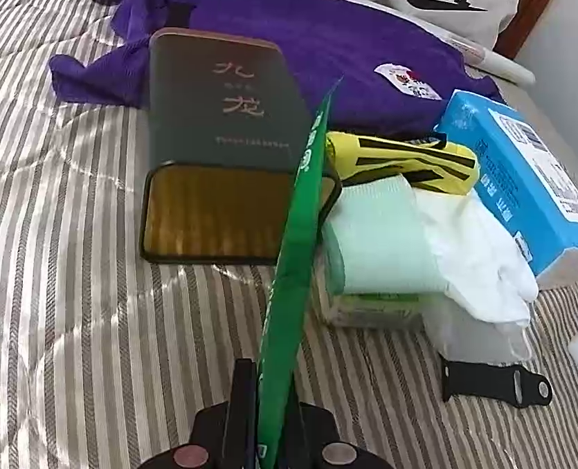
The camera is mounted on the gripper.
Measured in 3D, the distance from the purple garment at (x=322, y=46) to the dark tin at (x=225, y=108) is 26.3 centimeters.
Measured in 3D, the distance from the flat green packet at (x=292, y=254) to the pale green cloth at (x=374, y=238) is 10.7 centimeters.
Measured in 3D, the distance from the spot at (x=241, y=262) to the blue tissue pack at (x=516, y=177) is 19.7 centimeters.
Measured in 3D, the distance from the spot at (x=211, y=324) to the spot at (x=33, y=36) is 28.9 centimeters.
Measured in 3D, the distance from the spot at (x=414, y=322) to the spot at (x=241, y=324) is 8.8 centimeters.
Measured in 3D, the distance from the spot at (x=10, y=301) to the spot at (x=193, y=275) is 8.5 centimeters.
